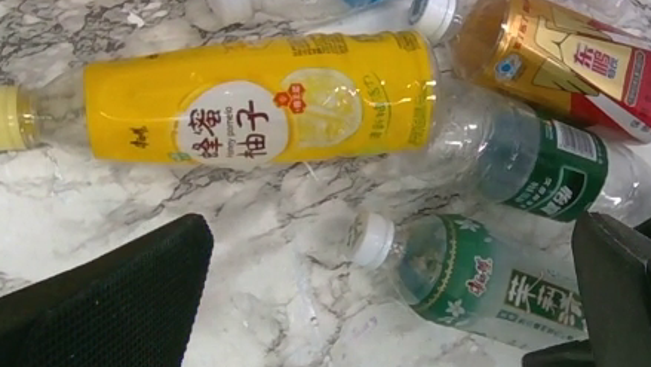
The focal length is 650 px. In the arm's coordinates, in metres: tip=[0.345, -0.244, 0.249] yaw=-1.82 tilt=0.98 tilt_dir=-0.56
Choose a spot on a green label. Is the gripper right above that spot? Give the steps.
Green label: pixel (561, 189)
Spot straight below the gripper: (229, 191)
Gap right in the picture ≈ 0.187 m
Gap up in the picture ≈ 0.000 m
Picture right, in the arm's axes = (cos(yaw), sin(yaw)) = (cos(-1.82), sin(-1.82)) = (-0.247, -0.969)
Picture up, in the arm's axes = (-sin(yaw), cos(yaw)) = (0.969, -0.247)
Move = gap right × picture right + gap up × picture up = 0.187 × (-0.247, -0.969) + 0.000 × (0.969, -0.247) = (-0.046, -0.181) m
Target = tip + move = (0.345, -0.244) + (-0.046, -0.181) = (0.299, -0.425) m
Length of the move = √((-0.046)² + (-0.181)²) = 0.187 m
Lined up (within 0.02 m)? 0.187 ≥ 0.02, so no
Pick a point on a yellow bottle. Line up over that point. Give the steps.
Yellow bottle: pixel (242, 104)
Spot straight below the gripper: (229, 191)
Gap right in the picture ≈ -0.004 m
Gap up in the picture ≈ 0.043 m
Picture right, in the arm's axes = (cos(yaw), sin(yaw)) = (cos(-1.82), sin(-1.82)) = (-0.247, -0.969)
Picture up, in the arm's axes = (-sin(yaw), cos(yaw)) = (0.969, -0.247)
Move = gap right × picture right + gap up × picture up = -0.004 × (-0.247, -0.969) + 0.043 × (0.969, -0.247) = (0.043, -0.007) m
Target = tip + move = (0.345, -0.244) + (0.043, -0.007) = (0.388, -0.251) m
Length of the move = √(0.043² + (-0.007)²) = 0.044 m
Lined up to begin with (within 0.02 m)? 0.044 ≥ 0.02, so no
